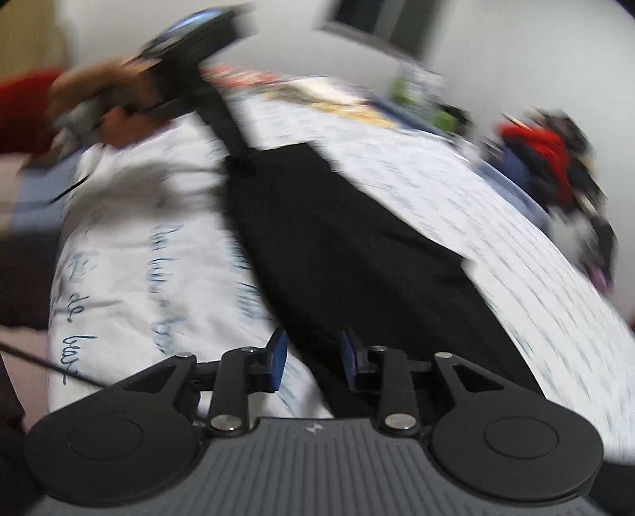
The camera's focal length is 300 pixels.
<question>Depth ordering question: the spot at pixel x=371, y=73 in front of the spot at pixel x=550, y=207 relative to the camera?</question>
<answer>nope</answer>
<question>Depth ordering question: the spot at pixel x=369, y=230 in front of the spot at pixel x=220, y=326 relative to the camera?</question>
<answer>nope</answer>
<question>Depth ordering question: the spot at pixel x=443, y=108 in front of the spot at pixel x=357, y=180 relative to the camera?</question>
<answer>nope</answer>
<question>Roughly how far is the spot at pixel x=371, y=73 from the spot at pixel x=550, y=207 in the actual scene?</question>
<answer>178 centimetres</answer>
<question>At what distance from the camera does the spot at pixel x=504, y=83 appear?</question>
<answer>209 centimetres</answer>
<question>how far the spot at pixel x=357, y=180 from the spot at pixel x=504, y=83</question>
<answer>296 centimetres</answer>
